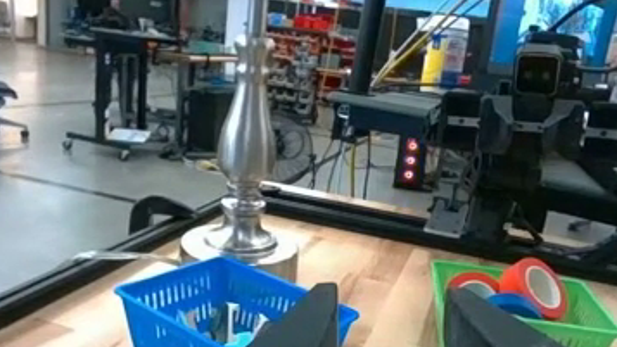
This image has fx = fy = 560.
After going 20 centimetres forward, am I still short of the green basket at x=588, y=330?
A) No B) Yes
B)
For the next grasp on the green basket at x=588, y=330, shift left or shift right?
A) left B) right
B)
How far vertically does the green basket at x=588, y=330 sit from the gripper's forward line, in the gripper's own frame?
A) 18 centimetres up B) 18 centimetres down
B)
